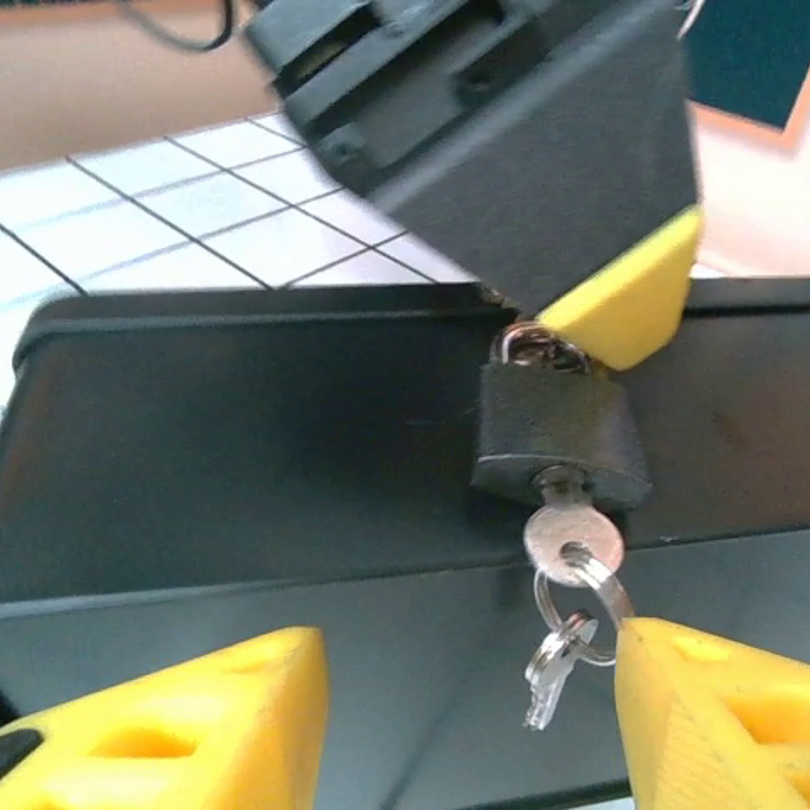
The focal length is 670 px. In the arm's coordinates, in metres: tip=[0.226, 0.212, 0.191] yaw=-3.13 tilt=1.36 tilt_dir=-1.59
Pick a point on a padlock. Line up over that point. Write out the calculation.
Padlock: at (552, 412)
Where the gripper would land: (458, 698)
Error right in the picture ≈ 0.017 m
Error up in the picture ≈ 0.050 m
Picture right, in the arm's axes = (cos(yaw), sin(yaw)) = (cos(-3.13), sin(-3.13)) = (-1.000, -0.012)
Picture up, in the arm's axes = (-sin(yaw), cos(yaw)) = (0.012, -1.000)
Move = error right × picture right + error up × picture up = 0.017 × (-1.000, -0.012) + 0.050 × (0.012, -1.000) = (-0.016, -0.050) m
Target = tip + move = (0.226, 0.212) + (-0.016, -0.050) = (0.210, 0.162) m
Distance to move = √((-0.016)² + (-0.050)²) = 0.052 m
Lined up already (within 0.02 m)? 0.052 ≥ 0.02, so no
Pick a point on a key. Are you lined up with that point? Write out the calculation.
Key: at (567, 518)
Where the gripper would land: (458, 698)
Error right in the picture ≈ 0.017 m
Error up in the picture ≈ 0.028 m
Picture right, in the arm's axes = (cos(yaw), sin(yaw)) = (cos(-3.13), sin(-3.13)) = (-1.000, -0.012)
Picture up, in the arm's axes = (-sin(yaw), cos(yaw)) = (0.012, -1.000)
Move = error right × picture right + error up × picture up = 0.017 × (-1.000, -0.012) + 0.028 × (0.012, -1.000) = (-0.017, -0.028) m
Target = tip + move = (0.226, 0.212) + (-0.017, -0.028) = (0.209, 0.184) m
Distance to move = √((-0.017)² + (-0.028)²) = 0.033 m
Lined up (within 0.02 m)? 0.033 ≥ 0.02, so no
